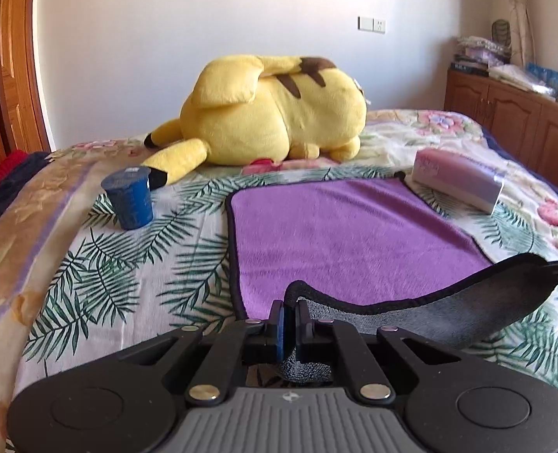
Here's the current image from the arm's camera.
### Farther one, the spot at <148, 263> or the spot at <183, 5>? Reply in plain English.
The more distant is the spot at <183, 5>.

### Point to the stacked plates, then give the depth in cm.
The camera can't see the stacked plates from here.

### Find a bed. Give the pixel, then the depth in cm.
<106, 266>, 28.2 cm

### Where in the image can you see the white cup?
There isn't a white cup in this view.

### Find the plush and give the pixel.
<273, 115>

